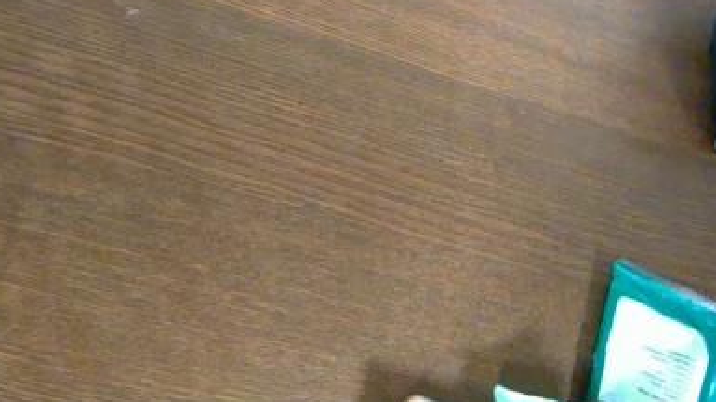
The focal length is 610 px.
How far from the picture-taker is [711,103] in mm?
450

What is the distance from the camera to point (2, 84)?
11.14 inches

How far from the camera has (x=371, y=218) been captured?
0.336 m

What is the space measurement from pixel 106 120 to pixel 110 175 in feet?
0.099

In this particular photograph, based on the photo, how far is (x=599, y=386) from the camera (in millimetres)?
347

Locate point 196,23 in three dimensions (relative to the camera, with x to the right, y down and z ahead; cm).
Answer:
(-9.0, -9.8, 33.0)

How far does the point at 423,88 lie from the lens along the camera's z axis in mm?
371

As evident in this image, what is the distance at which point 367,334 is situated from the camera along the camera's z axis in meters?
0.317

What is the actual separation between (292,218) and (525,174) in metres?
0.149

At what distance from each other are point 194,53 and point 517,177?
202mm

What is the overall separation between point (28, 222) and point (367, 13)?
0.226m

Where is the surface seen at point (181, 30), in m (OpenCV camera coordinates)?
(-0.097, -0.093, 0.325)

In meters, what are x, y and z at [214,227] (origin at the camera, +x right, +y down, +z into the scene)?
(-0.074, 0.014, 0.303)

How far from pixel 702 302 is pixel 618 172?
0.298ft

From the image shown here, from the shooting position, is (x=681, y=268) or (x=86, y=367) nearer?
(x=86, y=367)

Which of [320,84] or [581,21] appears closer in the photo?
[320,84]

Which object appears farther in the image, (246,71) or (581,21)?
(581,21)

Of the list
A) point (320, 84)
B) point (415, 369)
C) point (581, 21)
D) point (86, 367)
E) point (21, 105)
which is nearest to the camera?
point (86, 367)

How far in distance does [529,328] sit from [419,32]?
0.186 metres

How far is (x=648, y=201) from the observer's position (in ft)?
1.337

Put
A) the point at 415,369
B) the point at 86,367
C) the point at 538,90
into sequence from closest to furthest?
the point at 86,367
the point at 415,369
the point at 538,90

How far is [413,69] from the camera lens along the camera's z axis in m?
0.372

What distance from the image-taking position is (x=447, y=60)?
382 millimetres
